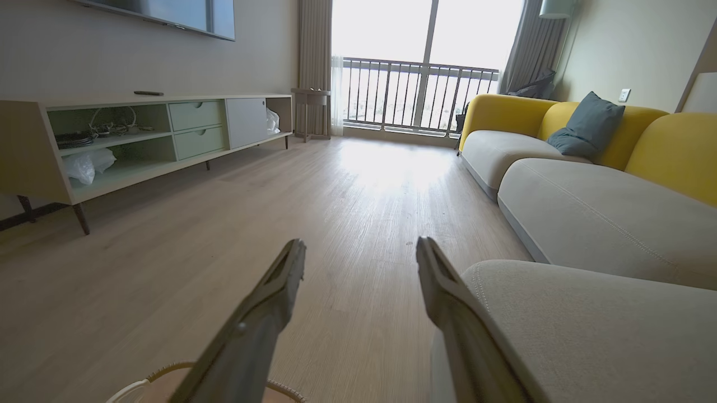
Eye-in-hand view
3D dist point (543,83) to the balcony door seen at (420,67) ... 124 centimetres
measured depth of the balcony door seen at (420,67) ... 314 centimetres
estimated depth of the seat seen at (589,329) ... 33 centimetres
